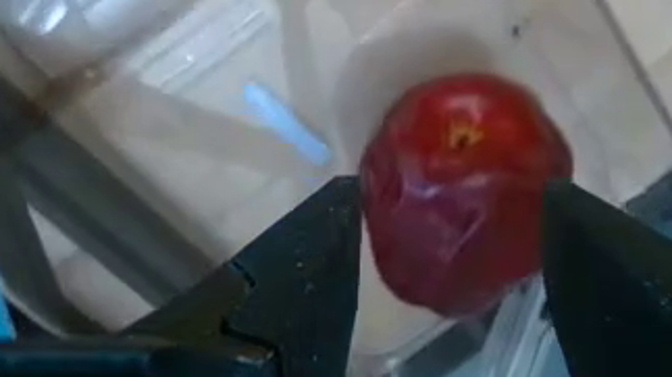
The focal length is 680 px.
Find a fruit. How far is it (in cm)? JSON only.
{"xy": [469, 148], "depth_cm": 21.3}
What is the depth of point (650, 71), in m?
0.292
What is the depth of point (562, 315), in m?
0.093
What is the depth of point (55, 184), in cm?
25.5
